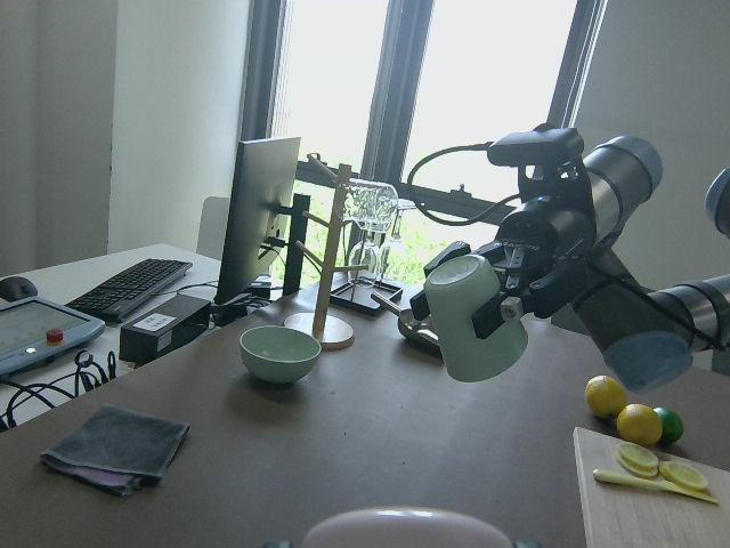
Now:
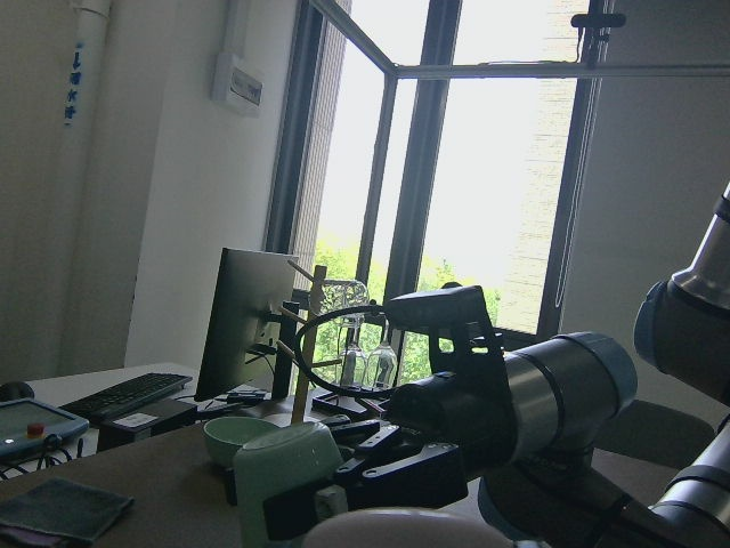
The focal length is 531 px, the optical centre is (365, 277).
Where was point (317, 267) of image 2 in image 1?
[343, 167]
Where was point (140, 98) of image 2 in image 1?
out of view
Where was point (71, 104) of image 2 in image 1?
out of view
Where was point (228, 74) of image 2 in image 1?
out of view
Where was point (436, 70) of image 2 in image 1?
out of view
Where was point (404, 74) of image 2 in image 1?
out of view
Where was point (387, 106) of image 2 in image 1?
out of view
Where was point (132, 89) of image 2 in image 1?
out of view
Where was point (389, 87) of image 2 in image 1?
out of view
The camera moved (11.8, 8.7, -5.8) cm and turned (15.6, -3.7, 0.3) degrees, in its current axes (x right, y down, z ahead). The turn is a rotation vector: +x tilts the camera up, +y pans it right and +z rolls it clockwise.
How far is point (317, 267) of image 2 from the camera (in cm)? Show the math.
Match in image 1: (343, 167)
Lens distortion: small
Corrected for the turn = (343, 167) rotated by (-15.6, 3.7, -0.3) degrees = (377, 313)
Shift in x = 377 − 317 = 60 px
Pixels from centre = 377 − 365 = 12 px
Depth = (focal length × move right − pixels from centre × move ahead) / shift = (531 × 11.8 − 12 × (-5.8)) / 60 = (6265.8 − (-69.6)) / 60 = 6335.4 / 60 = 105.6 cm
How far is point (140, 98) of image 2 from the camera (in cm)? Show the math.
Match in image 1: out of view, so can't triangulate
Estimated depth ≈ 230.6 cm
